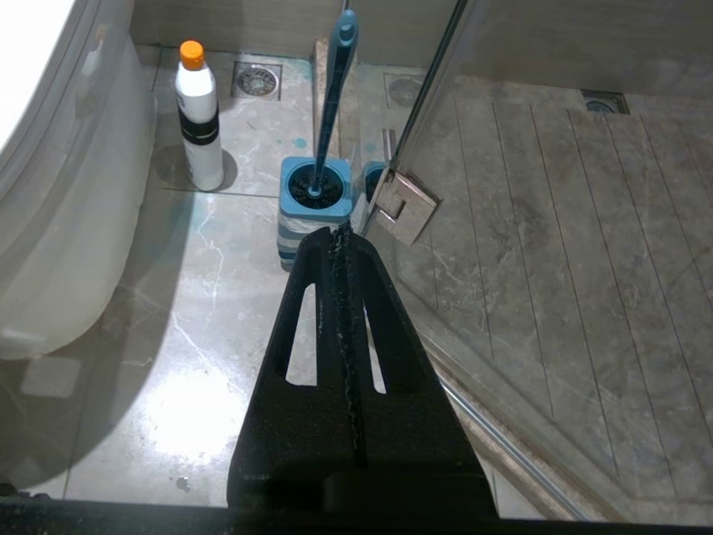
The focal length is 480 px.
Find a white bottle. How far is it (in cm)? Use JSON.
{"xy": [200, 119], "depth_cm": 64.5}
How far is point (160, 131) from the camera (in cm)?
82.2
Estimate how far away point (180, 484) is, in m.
0.592
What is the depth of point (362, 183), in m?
0.621
